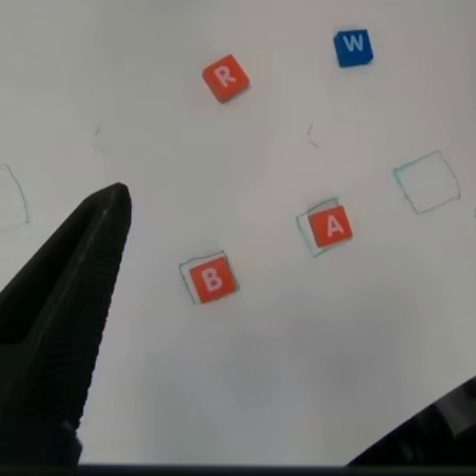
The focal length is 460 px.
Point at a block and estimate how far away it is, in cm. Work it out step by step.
Position in the image: (226, 80)
Edge pixels: (216, 63), (236, 94)
Size in pixels = √((236 - 216)² + (94 - 63)²) = 37 px
Real size ≈ 3.2 cm
Depth = focal length × real size / size in pixels = 460 × 3.2 / 37 = 39.8 cm
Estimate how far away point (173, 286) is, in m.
0.379
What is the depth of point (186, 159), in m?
0.396
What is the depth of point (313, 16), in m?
0.442
